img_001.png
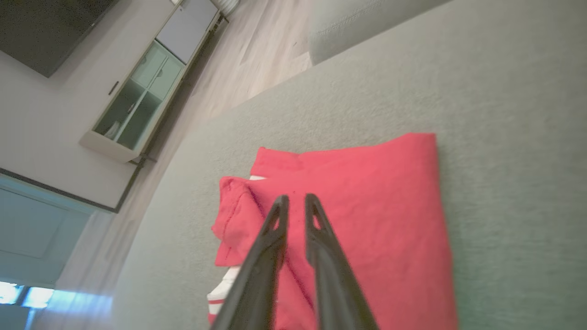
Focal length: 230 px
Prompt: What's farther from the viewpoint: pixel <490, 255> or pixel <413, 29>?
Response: Pixel <413, 29>.

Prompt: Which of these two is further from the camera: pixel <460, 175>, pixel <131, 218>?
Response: Pixel <131, 218>.

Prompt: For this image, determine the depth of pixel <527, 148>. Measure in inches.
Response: 5.1 inches.

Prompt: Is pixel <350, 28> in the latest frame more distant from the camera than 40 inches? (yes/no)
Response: No.

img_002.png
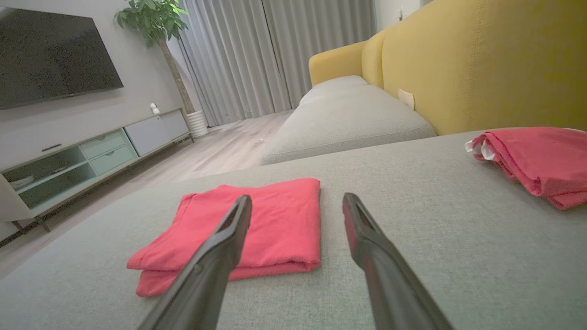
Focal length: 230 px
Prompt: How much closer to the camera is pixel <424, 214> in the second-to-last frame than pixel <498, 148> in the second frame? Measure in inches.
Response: 4.9 inches.

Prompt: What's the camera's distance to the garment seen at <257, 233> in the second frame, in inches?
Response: 9.7 inches.

